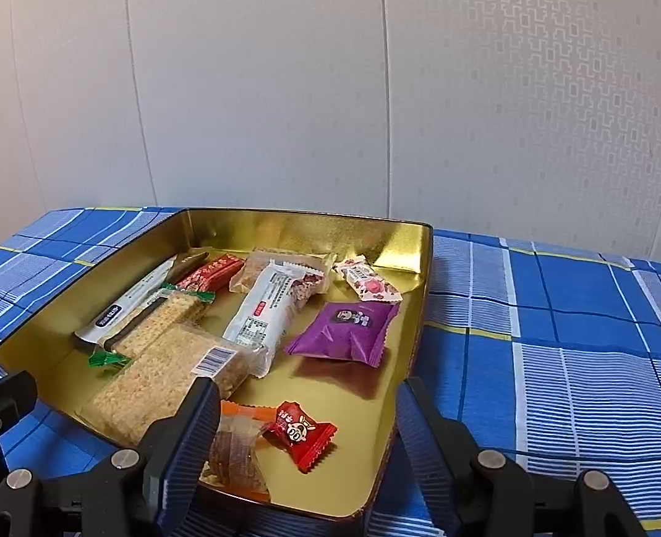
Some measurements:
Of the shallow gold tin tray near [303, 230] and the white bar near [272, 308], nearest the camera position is the white bar.
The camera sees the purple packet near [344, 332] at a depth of 23.6cm.
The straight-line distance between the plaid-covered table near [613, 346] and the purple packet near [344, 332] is 22.9cm.
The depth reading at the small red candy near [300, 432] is 18.9cm.
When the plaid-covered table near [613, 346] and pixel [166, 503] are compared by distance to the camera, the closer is pixel [166, 503].
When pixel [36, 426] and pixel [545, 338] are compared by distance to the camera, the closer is pixel [36, 426].
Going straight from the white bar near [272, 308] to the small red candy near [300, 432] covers 10.5cm.
